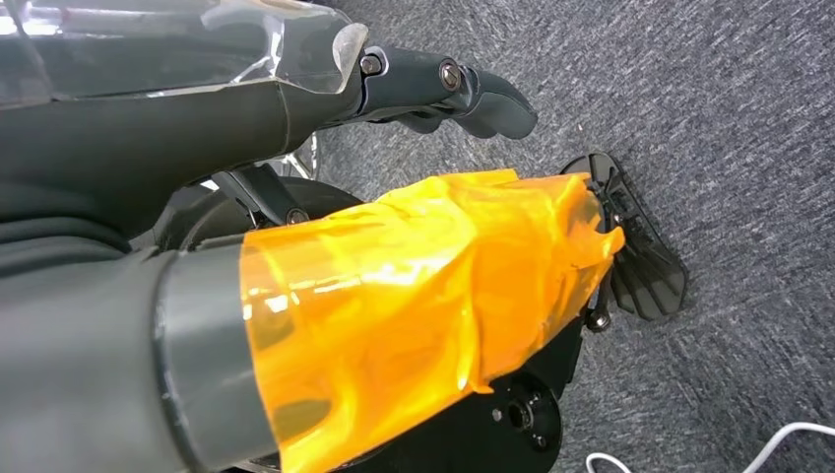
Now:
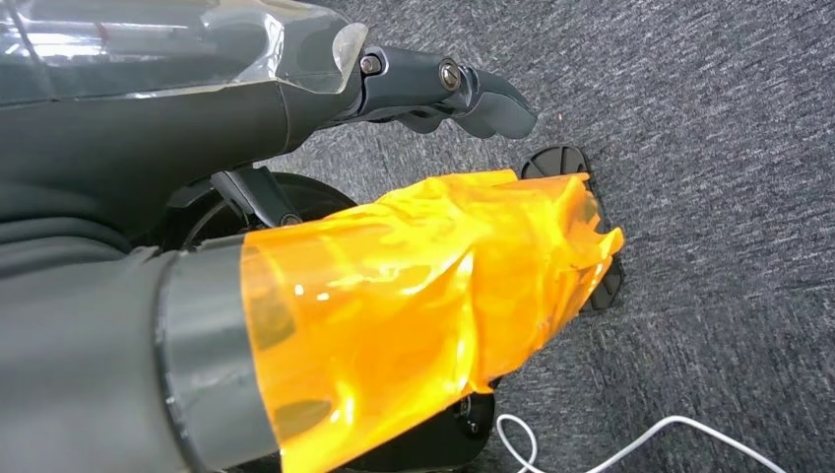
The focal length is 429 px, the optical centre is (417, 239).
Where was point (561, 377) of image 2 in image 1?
[647, 400]
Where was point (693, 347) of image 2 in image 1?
[792, 336]
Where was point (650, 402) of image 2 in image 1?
[759, 411]
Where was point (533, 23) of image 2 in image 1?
[533, 49]
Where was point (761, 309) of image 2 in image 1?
out of view
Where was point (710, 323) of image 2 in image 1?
[804, 305]
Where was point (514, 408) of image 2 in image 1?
[602, 444]
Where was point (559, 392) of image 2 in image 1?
[649, 417]
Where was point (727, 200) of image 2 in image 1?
[781, 167]
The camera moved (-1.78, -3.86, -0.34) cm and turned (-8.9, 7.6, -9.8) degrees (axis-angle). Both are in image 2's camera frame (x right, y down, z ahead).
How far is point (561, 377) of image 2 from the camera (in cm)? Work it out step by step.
Match in image 1: (647, 400)
Lens distortion: small
With the camera's turn undone = (647, 400) rotated by (8.9, -7.6, 9.8) degrees = (548, 349)
Shift in y = 349 − 377 = -28 px
Pixels from centre = 349 − 239 = 110 px
Depth = (focal length × move down − pixels from centre × move ahead) ÷ shift = (429 × (-3.86) − 110 × (-0.34)) ÷ (-28) = (-1655.94 − (-37.4)) ÷ (-28) = -1618.54 ÷ (-28) = 57.8 cm
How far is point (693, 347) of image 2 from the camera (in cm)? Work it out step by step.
Match in image 1: (792, 336)
Lens distortion: small
With the camera's turn undone = (792, 336) rotated by (8.9, -7.6, 9.8) degrees = (679, 312)
Shift in y = 312 − 347 = -35 px
Pixels from centre = 312 − 239 = 73 px
Depth = (focal length × move down − pixels from centre × move ahead) ÷ shift = (429 × (-3.86) − 73 × (-0.34)) ÷ (-35) = (-1655.94 − (-24.82)) ÷ (-35) = -1631.12 ÷ (-35) = 46.6 cm
